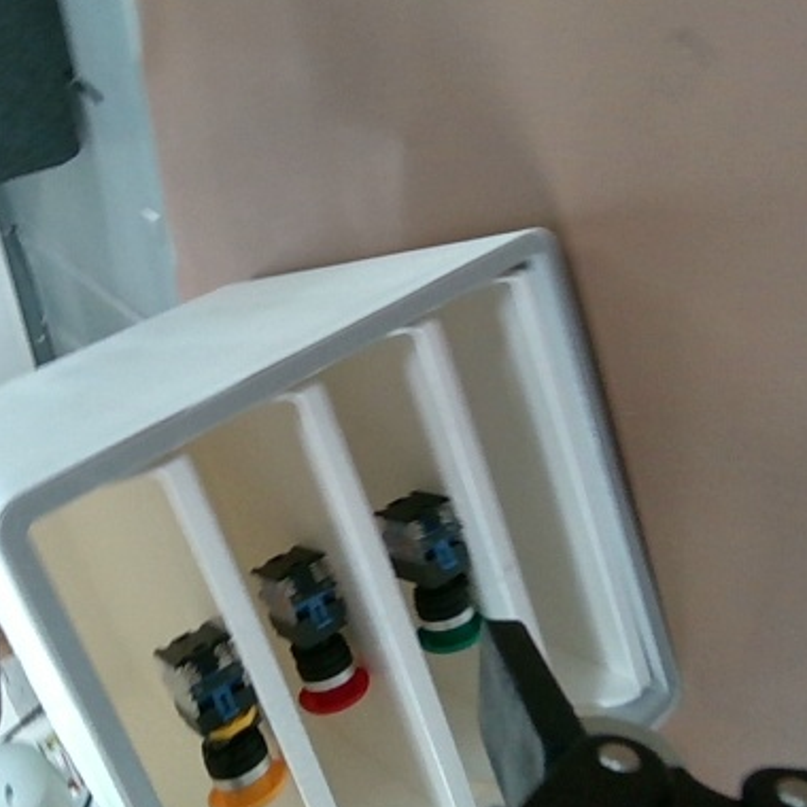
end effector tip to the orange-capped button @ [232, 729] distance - 22 cm
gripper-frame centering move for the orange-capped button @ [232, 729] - 2 cm left; 12 cm down
